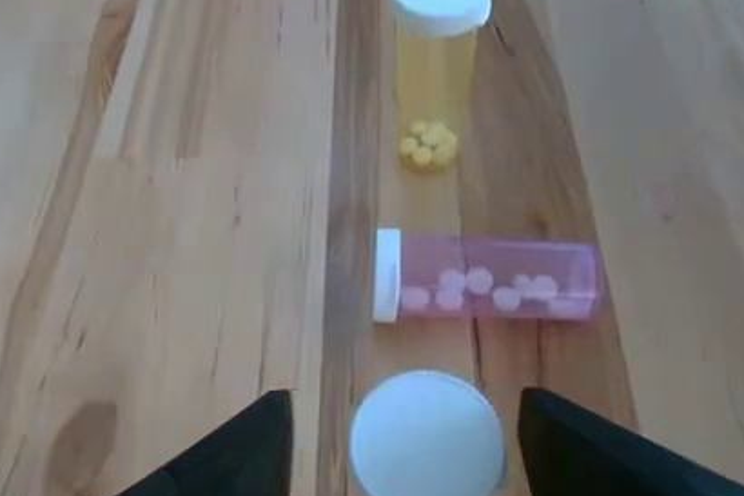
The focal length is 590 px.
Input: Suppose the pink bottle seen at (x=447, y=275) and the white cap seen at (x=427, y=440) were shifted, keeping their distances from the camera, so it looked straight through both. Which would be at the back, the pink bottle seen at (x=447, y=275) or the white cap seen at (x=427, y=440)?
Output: the pink bottle
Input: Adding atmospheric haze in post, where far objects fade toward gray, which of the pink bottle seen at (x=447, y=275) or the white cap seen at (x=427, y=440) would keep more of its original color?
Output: the white cap
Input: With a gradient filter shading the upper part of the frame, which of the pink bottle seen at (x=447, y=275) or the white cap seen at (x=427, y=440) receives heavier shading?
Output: the pink bottle
